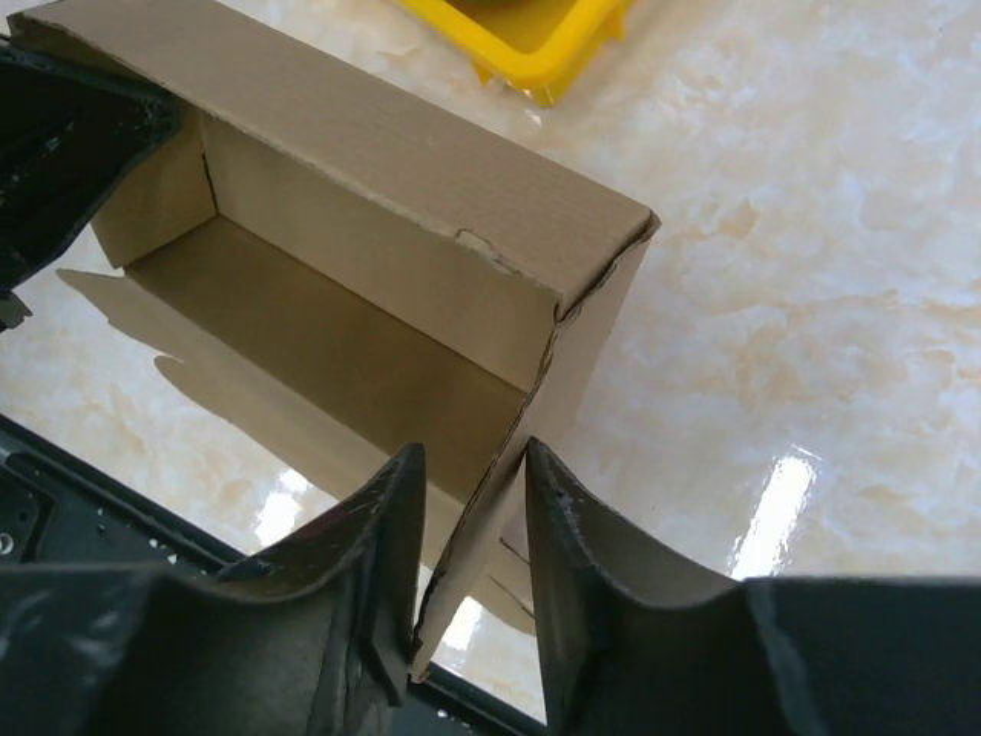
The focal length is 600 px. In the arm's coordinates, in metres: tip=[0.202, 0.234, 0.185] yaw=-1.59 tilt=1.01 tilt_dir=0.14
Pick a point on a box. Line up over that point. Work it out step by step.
Box: at (403, 275)
Spot straight below the gripper: (558, 449)
Error right in the picture ≈ -0.042 m
Error up in the picture ≈ 0.063 m
Picture right, in the arm's axes = (cos(yaw), sin(yaw)) = (cos(-1.59), sin(-1.59)) = (-0.019, -1.000)
Picture up, in the arm's axes = (-sin(yaw), cos(yaw)) = (1.000, -0.019)
Move = error right × picture right + error up × picture up = -0.042 × (-0.019, -1.000) + 0.063 × (1.000, -0.019) = (0.064, 0.041) m
Goal = tip + move = (0.202, 0.234) + (0.064, 0.041) = (0.266, 0.275) m
Distance to move = √(0.064² + 0.041²) = 0.076 m
Lined up already (within 0.02 m)? 0.076 ≥ 0.02, so no
